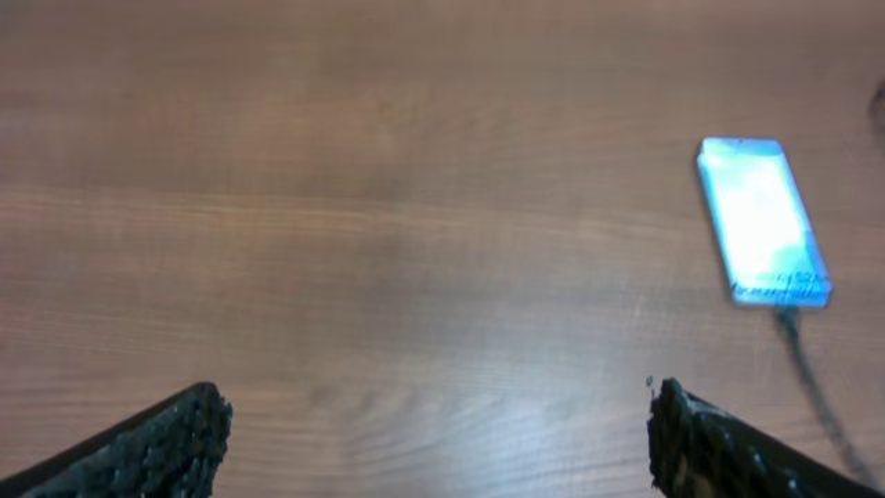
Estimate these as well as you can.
How far should I advance the hand so its fingertips are level with the phone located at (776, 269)? roughly 250 mm
To grab the phone, do I steer left or right? right
